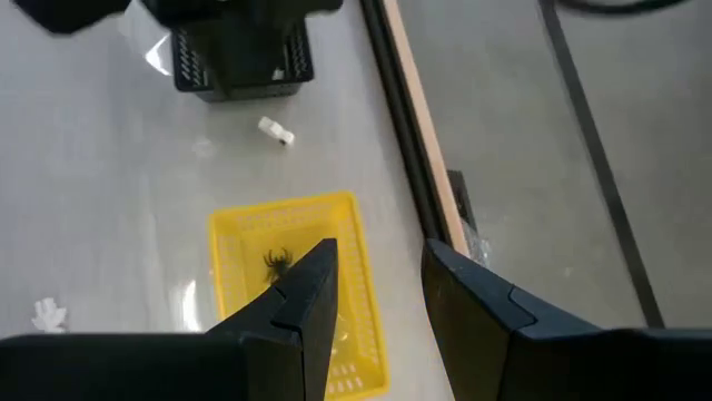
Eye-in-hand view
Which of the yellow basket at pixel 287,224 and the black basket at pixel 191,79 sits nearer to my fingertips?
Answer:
the yellow basket
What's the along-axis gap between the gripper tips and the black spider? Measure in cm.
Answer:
18.0 centimetres
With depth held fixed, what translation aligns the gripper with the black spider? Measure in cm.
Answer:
left: 7.7 centimetres; down: 10.8 centimetres
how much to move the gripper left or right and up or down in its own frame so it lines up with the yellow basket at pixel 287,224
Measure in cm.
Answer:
left: 6.7 centimetres; down: 7.2 centimetres
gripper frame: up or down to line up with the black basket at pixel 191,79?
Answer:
up
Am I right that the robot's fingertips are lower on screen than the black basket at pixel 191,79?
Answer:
yes
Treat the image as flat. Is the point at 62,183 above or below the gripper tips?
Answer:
above
